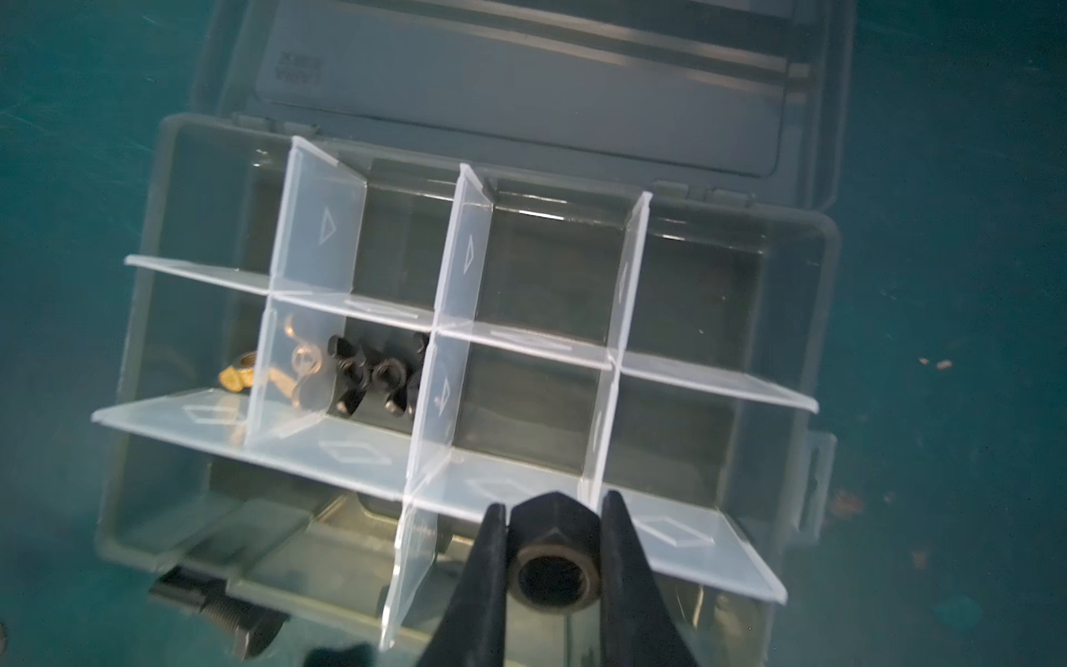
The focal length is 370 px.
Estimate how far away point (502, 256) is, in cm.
20.1
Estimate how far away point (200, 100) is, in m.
0.22
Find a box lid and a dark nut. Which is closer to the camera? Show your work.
Box lid: at (687, 98), depth: about 18.9 cm
Dark nut: at (553, 533), depth: about 7.8 cm
Depths: 7.8 < 18.9
Answer: dark nut
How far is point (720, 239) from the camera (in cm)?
18.7
